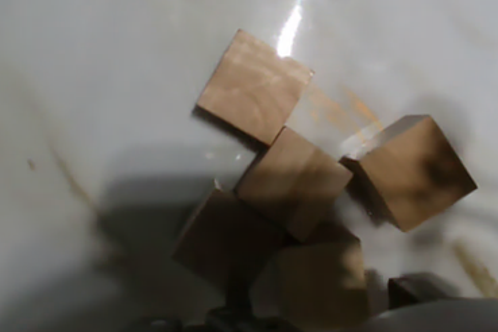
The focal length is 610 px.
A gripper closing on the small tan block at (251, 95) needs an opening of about 2.9cm.
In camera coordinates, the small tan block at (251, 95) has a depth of 20.6cm.
